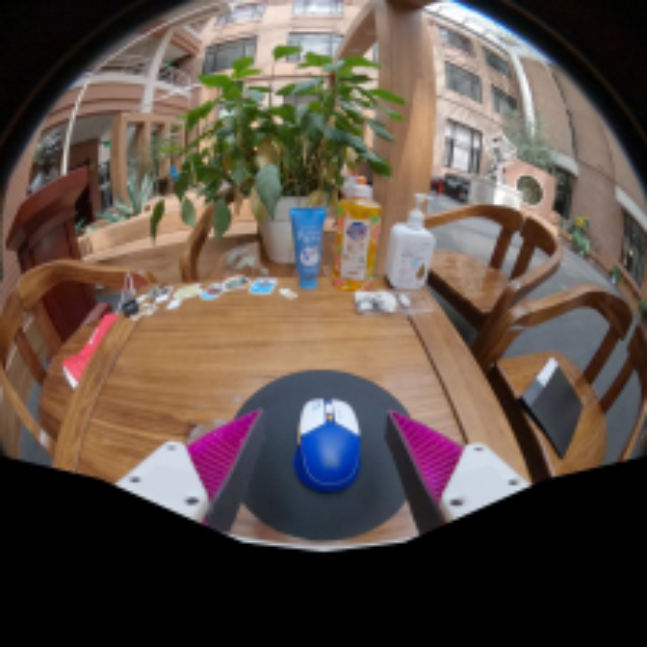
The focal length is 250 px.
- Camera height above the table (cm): 25.6
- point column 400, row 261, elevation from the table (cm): 6.6
